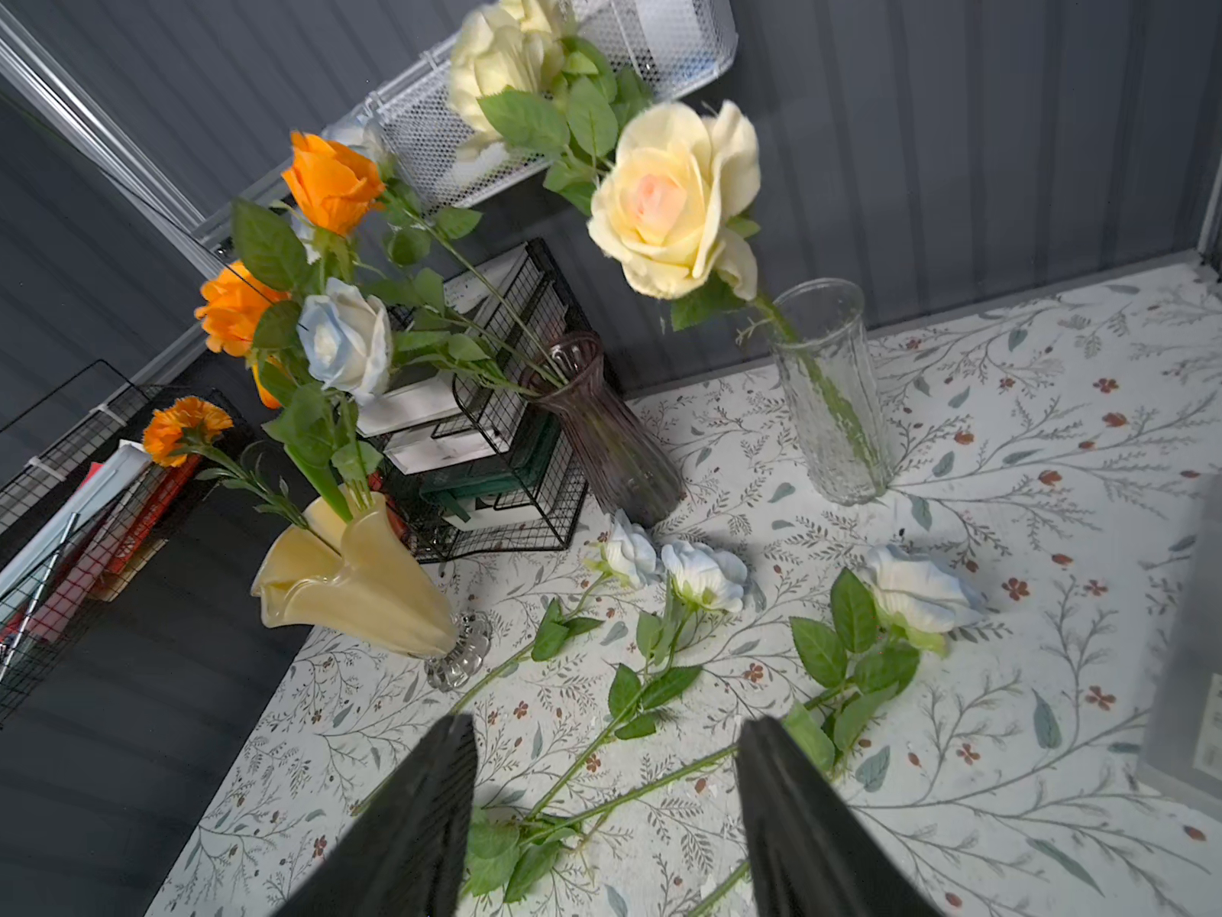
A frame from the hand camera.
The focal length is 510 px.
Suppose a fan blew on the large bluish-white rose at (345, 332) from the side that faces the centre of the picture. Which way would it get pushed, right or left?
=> Left.
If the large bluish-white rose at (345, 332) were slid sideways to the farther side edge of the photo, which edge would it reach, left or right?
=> Right.
